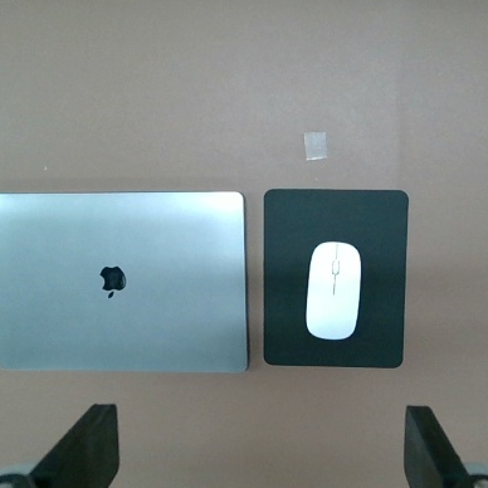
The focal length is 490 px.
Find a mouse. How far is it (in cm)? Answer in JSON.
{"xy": [335, 266], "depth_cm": 55.6}
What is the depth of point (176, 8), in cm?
53.9
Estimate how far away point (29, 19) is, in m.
0.548
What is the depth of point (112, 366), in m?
0.580
